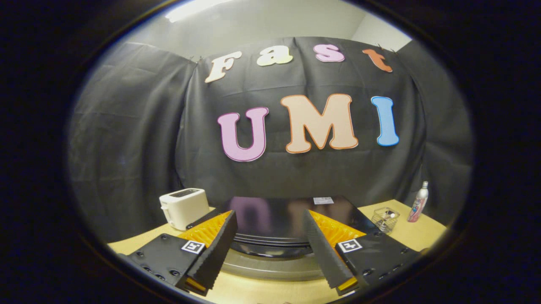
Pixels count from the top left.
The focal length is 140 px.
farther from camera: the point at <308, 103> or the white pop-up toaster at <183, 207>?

The point at <308, 103> is the farther one.

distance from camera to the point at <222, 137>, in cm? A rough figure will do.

Depth: 71cm.

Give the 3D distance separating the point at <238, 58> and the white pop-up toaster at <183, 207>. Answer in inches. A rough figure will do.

Close to 41in.

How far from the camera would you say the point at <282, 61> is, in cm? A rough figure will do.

Depth: 63cm.

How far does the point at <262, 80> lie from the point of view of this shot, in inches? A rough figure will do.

Its depth is about 26in.

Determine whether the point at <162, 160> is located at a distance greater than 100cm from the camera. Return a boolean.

False

